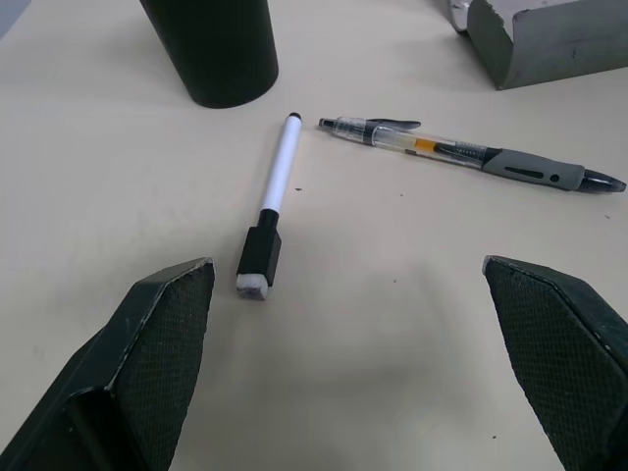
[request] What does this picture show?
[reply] A small white marker with a black cap and a clear and grey pen lie on a pale surface between two dark gripper fingers, with a dark tapered container and part of a grey object behind them.
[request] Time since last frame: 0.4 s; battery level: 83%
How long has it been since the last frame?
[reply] It has been 0.4 s since the last frame.
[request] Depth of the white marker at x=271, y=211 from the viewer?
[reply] In camera coordinates, the white marker at x=271, y=211 has a depth of 171 mm.
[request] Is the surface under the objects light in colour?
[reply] Yes, the surface is a light colour.
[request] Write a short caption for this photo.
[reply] A gripper's view of a marker and a pen on a tabletop.
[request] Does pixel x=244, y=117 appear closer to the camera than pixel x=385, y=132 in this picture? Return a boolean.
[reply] false
